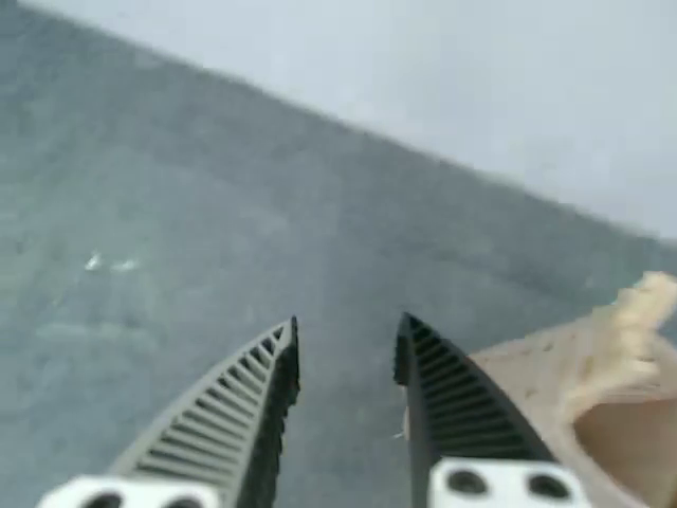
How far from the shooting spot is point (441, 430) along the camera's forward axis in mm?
89

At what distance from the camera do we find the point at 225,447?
3.34 inches

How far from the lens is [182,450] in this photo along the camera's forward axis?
8.4 centimetres

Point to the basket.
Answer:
(624, 370)

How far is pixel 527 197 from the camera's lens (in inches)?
16.75

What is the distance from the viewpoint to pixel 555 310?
406 mm

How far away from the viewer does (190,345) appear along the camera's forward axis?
30.9 cm

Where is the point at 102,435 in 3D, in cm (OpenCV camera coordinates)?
(-13.2, 10.8, 28.1)

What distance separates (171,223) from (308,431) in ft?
0.537

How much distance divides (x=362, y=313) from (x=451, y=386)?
24.6 centimetres

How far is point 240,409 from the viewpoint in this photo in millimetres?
95

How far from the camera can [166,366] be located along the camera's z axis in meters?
0.302

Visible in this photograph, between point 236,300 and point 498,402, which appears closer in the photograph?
point 498,402

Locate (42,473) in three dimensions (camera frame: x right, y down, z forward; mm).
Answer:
(-159, 124, 267)

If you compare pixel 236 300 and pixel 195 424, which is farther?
pixel 236 300

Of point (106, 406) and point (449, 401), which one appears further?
point (106, 406)

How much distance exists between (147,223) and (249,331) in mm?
99

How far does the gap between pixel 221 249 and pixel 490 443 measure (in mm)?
270
